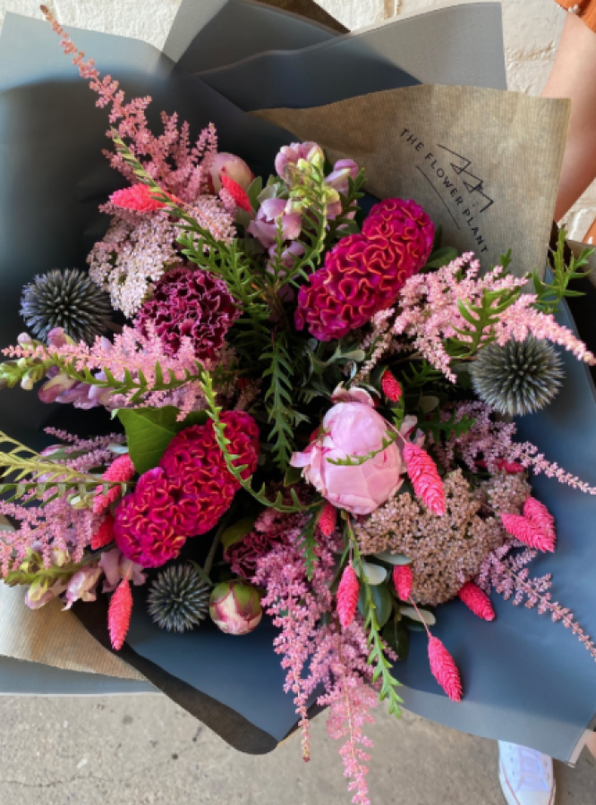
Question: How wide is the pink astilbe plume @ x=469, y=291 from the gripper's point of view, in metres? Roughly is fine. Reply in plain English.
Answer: The pink astilbe plume @ x=469, y=291 is roughly 0.07 metres across.

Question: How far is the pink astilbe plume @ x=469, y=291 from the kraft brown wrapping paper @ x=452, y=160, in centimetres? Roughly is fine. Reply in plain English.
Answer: The 3D distance between the pink astilbe plume @ x=469, y=291 and the kraft brown wrapping paper @ x=452, y=160 comes to 13 centimetres.

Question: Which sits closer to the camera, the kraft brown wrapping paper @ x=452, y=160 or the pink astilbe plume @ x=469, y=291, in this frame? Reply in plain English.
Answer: From the camera's viewpoint, the closer of the kraft brown wrapping paper @ x=452, y=160 and the pink astilbe plume @ x=469, y=291 is the pink astilbe plume.

